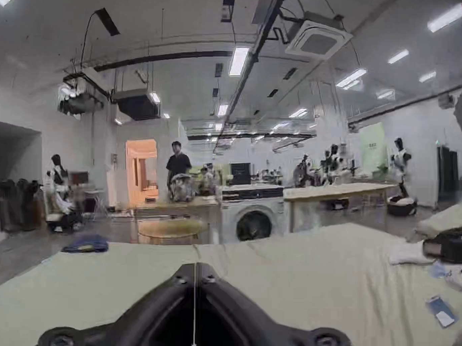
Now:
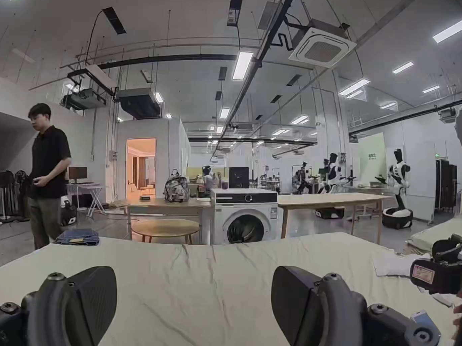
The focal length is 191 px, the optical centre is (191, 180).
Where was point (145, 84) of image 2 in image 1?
[141, 85]
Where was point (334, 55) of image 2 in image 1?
[330, 46]
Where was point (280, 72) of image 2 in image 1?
[277, 66]
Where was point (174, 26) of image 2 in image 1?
[168, 25]
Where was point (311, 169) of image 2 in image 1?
[312, 161]
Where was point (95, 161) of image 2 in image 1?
[95, 165]
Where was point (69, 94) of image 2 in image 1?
[66, 99]
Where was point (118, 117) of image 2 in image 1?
[116, 119]
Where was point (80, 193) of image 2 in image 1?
[84, 198]
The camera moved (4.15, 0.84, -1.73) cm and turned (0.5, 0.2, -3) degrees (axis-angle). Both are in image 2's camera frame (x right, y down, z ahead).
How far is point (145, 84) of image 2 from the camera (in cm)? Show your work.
Match in image 1: (141, 85)
Lens distortion: too large to triangulate
Estimated depth ~ 765.5 cm
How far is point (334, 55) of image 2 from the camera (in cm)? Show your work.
Match in image 1: (330, 46)
Lens distortion: too large to triangulate
Estimated depth ~ 239.7 cm
